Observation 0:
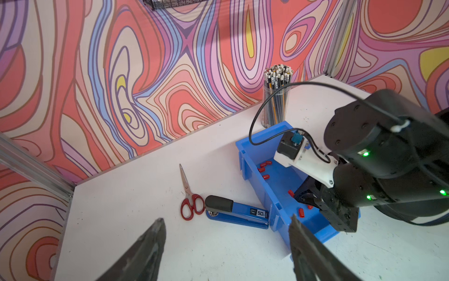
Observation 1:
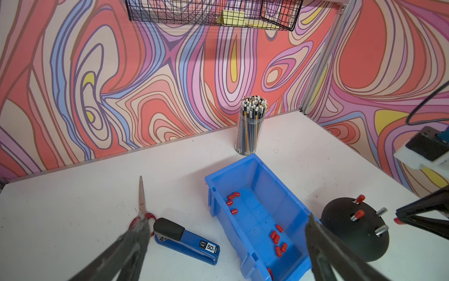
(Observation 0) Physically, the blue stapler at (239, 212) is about 14 cm in length.
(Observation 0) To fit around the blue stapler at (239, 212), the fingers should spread 5 cm.
